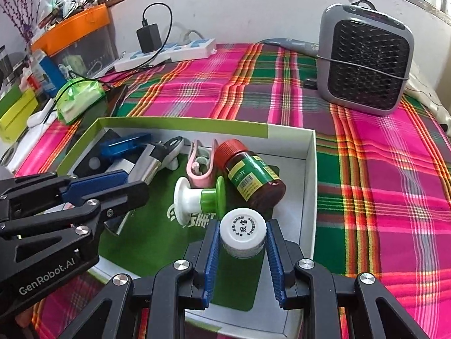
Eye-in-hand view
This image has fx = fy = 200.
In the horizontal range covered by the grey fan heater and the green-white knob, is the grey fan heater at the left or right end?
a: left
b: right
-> b
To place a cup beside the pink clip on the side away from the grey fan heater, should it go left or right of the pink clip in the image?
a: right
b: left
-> b
